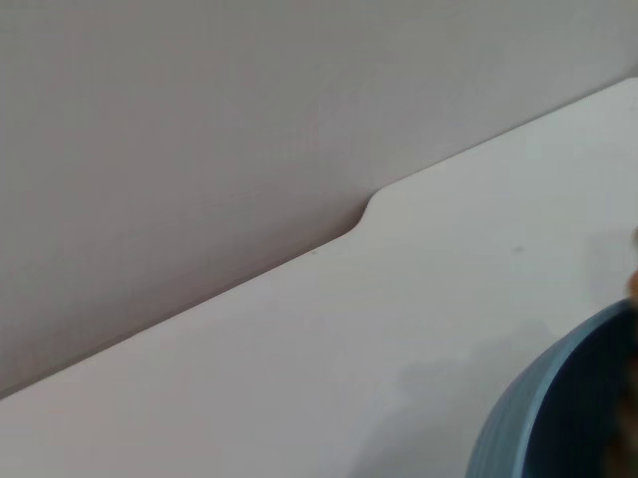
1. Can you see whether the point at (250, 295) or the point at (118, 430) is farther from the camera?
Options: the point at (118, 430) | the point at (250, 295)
the point at (250, 295)
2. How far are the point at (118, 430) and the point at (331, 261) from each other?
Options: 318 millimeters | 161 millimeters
161 millimeters
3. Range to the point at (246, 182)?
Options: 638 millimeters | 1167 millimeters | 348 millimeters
348 millimeters
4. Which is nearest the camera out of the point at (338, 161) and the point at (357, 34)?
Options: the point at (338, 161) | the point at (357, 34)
the point at (357, 34)
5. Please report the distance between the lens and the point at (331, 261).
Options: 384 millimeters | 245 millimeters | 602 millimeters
384 millimeters
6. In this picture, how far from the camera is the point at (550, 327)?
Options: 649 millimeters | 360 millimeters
360 millimeters
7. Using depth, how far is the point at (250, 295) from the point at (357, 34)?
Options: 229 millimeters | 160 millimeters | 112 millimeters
160 millimeters
